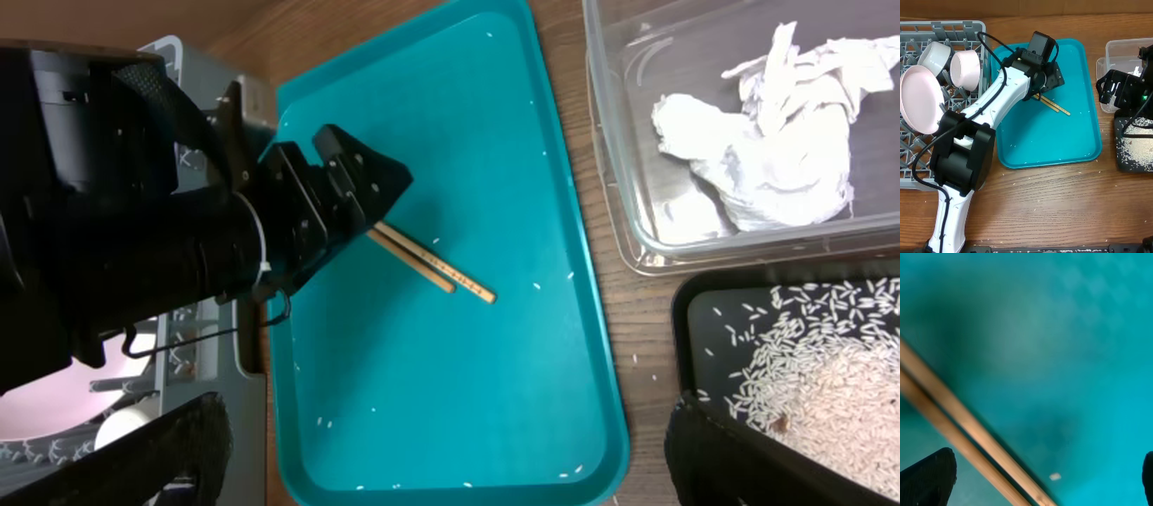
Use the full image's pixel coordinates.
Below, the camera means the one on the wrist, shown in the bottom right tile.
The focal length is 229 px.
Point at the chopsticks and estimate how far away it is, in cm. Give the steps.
Pixel: (908, 393)
Edges: (915, 406), (942, 382)
Apparent size = √((942 - 915)² + (406 - 382)²) = 36 px
Actual size ≈ 1.8 cm
Distance = focal length · actual size / apparent size = 229 · 1.8 / 36 = 11.4 cm
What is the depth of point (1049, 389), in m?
0.140
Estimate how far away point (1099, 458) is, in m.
0.160
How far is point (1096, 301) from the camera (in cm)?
14.2
